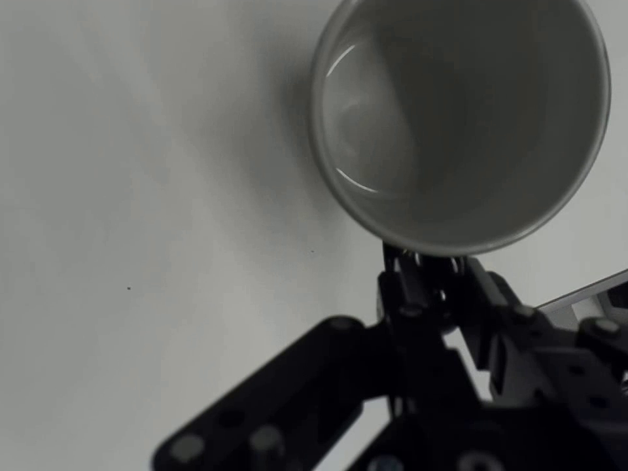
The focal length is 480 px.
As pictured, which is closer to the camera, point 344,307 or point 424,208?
point 424,208

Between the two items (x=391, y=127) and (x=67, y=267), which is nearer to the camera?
(x=391, y=127)

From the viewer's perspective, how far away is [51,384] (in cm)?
29.8

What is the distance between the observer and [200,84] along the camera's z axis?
0.26 m

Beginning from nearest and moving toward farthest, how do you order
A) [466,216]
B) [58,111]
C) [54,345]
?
[466,216] < [58,111] < [54,345]

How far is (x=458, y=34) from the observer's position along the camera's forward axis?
7.62 inches

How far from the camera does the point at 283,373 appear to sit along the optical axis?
0.10m

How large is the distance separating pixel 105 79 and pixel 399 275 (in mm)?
197

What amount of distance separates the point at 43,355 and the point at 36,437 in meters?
0.06

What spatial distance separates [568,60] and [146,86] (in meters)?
0.20

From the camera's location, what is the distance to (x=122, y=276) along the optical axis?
28.5cm

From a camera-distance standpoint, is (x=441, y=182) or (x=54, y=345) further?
(x=54, y=345)

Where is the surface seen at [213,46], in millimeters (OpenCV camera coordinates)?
(-53, -100, 260)

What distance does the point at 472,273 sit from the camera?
152 mm

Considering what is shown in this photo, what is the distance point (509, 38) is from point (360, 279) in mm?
163

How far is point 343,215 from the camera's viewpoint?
0.28 m

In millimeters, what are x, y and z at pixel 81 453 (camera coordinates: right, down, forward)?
(-143, 135, 310)

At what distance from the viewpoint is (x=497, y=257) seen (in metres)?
0.30

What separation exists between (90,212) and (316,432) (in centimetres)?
21.8

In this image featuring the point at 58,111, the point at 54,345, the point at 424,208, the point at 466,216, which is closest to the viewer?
the point at 466,216

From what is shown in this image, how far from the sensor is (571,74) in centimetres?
15.9

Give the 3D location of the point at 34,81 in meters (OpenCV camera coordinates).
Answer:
(-0.142, -0.079, 0.258)

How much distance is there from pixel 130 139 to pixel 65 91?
38mm
